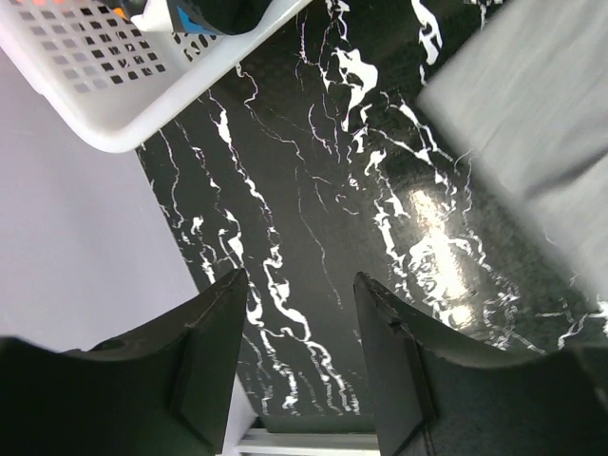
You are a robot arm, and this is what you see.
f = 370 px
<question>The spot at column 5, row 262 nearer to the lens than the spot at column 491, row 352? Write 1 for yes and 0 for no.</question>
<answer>0</answer>
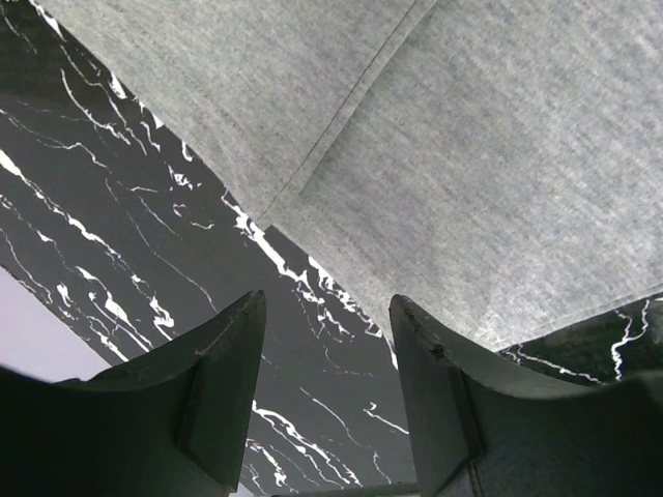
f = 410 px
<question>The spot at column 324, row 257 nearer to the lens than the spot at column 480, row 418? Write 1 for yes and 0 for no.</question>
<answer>0</answer>
